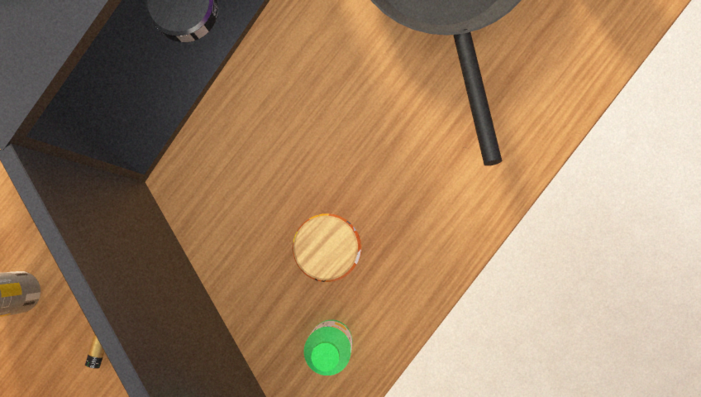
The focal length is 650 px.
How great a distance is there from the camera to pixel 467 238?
0.820 metres

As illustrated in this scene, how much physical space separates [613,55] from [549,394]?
0.890 metres

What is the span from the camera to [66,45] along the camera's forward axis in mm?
523

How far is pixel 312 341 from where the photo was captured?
2.371 ft

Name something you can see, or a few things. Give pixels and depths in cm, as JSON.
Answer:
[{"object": "bottle", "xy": [328, 347], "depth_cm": 69.7}, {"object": "jar", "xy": [326, 247], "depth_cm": 69.2}]

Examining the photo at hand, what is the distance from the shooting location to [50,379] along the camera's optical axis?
0.821 m

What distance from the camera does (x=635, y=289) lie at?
1.467 metres

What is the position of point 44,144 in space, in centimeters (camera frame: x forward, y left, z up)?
(56.7, 26.9, 4.7)

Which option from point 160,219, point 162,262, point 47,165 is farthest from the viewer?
point 160,219

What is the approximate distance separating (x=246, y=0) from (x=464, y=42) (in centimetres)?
28.4

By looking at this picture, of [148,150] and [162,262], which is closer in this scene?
[162,262]

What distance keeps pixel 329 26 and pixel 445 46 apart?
0.153m

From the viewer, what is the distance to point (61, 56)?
1.714ft

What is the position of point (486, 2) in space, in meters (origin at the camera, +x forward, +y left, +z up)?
(0.838, -0.176, 0.253)

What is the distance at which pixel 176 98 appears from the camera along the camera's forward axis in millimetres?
826

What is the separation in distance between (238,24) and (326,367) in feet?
1.456

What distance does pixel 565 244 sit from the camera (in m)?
1.479

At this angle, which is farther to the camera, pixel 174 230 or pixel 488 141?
pixel 174 230
